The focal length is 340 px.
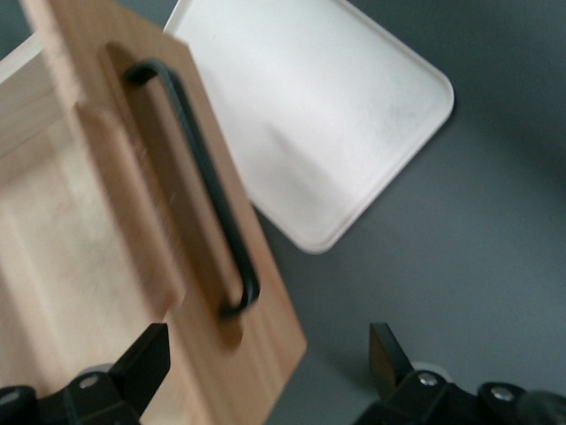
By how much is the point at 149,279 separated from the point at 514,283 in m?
0.40

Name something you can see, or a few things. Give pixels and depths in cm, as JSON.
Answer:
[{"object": "drawer", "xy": [80, 239], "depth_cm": 29.5}, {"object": "handle", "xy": [212, 189], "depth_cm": 19.7}, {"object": "tray", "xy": [327, 124], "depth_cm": 43.6}]

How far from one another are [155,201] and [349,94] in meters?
0.31

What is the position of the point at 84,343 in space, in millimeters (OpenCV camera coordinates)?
(-185, 120, 309)

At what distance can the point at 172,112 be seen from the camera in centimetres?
22.7

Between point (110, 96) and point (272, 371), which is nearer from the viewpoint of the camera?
point (110, 96)

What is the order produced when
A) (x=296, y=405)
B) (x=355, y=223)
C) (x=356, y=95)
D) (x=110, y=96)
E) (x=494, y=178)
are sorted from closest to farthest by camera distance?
(x=110, y=96), (x=494, y=178), (x=356, y=95), (x=355, y=223), (x=296, y=405)

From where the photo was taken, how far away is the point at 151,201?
19.2cm

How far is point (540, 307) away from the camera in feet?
1.27

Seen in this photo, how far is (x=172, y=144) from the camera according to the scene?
22.2 centimetres

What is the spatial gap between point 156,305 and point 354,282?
12.95 inches

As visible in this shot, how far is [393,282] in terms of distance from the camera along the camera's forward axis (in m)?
0.44

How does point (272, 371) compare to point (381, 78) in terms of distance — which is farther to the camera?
point (381, 78)

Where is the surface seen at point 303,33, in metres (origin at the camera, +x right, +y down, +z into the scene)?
(0.021, -0.227, 0.428)

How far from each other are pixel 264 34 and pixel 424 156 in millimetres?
258

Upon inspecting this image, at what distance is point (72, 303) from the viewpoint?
0.31m

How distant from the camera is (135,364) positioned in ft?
0.37

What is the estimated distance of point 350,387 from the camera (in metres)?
0.49
